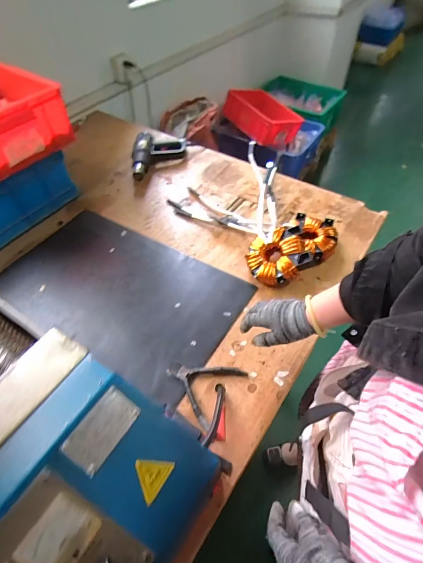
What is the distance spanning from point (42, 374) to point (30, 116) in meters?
0.643

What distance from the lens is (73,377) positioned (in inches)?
15.72

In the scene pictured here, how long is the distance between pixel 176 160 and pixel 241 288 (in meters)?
0.564

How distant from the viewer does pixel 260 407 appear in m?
0.593

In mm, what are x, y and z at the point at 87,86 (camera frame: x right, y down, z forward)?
(-498, -784, 1287)

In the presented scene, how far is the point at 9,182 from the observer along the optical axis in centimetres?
82.2

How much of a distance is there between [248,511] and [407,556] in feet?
3.632

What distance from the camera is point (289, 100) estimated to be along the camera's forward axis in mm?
2248

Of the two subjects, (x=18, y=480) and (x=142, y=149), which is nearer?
(x=18, y=480)

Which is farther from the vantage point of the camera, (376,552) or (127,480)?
(127,480)

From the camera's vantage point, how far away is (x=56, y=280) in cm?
79.5

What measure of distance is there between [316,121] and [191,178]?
1.458 meters

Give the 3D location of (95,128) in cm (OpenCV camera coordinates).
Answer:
(-44.9, -59.6, 124.7)

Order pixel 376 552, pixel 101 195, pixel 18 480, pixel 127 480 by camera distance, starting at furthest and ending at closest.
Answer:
pixel 101 195
pixel 127 480
pixel 18 480
pixel 376 552

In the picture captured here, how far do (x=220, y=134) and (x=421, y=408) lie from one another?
6.780 ft

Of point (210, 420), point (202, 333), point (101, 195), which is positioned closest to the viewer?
point (210, 420)

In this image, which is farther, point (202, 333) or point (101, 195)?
point (101, 195)

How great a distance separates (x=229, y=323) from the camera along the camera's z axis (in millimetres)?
708

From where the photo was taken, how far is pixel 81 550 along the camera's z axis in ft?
1.098

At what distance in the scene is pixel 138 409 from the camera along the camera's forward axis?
404mm

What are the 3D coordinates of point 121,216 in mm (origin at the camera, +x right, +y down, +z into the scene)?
(-263, -191, 936)

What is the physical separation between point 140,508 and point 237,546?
3.002ft

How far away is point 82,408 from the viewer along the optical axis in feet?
1.232
